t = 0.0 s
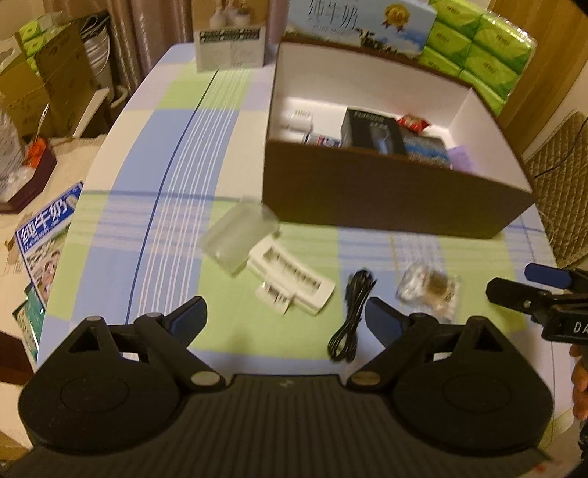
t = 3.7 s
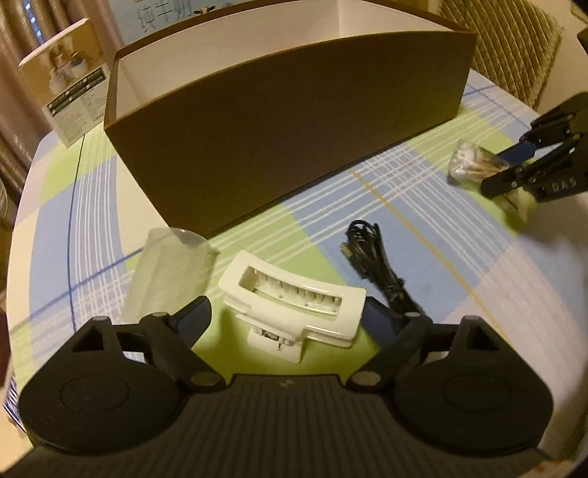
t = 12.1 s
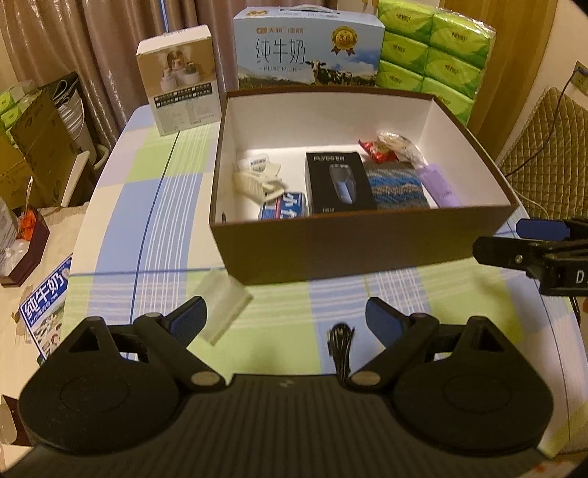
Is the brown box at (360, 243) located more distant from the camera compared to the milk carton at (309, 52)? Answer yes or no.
no
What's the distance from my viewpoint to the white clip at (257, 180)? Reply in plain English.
From the viewpoint of this photo, the white clip at (257, 180) is 34.5 centimetres away.
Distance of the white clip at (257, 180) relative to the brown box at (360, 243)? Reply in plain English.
Measured in 3D, the distance from the brown box at (360, 243) to the white clip at (257, 180) is 15.9 centimetres.
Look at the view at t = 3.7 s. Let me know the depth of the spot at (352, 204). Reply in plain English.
The spot at (352, 204) appears at a camera distance of 21.6 centimetres.
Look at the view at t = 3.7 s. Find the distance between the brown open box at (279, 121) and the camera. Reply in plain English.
From the lens, the brown open box at (279, 121) is about 16.4 centimetres away.
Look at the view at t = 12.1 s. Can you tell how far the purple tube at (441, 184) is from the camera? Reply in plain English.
The purple tube at (441, 184) is at a depth of 37.3 centimetres.
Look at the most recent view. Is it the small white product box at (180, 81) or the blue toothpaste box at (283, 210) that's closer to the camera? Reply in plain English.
Between the small white product box at (180, 81) and the blue toothpaste box at (283, 210), the one that comes first in depth is the blue toothpaste box.
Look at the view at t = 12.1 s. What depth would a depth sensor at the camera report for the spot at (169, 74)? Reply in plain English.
Relative to the camera, the spot at (169, 74) sits at a depth of 38.3 centimetres.
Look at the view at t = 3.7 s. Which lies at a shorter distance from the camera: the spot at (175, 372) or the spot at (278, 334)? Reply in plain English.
In the depth comparison of the spot at (175, 372) and the spot at (278, 334), the closer one is the spot at (175, 372).
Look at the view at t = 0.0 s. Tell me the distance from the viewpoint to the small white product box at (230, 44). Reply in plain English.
From where the picture was taken, the small white product box at (230, 44) is about 40.5 centimetres away.
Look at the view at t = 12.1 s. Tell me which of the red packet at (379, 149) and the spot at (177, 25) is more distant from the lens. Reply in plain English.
Out of the red packet at (379, 149) and the spot at (177, 25), the one further from the camera is the spot at (177, 25).
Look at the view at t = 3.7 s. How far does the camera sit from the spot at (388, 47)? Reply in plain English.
The distance between the camera and the spot at (388, 47) comes out to 15.3 centimetres.
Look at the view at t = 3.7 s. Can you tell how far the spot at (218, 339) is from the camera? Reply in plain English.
Relative to the camera, the spot at (218, 339) sits at a depth of 16.7 centimetres.
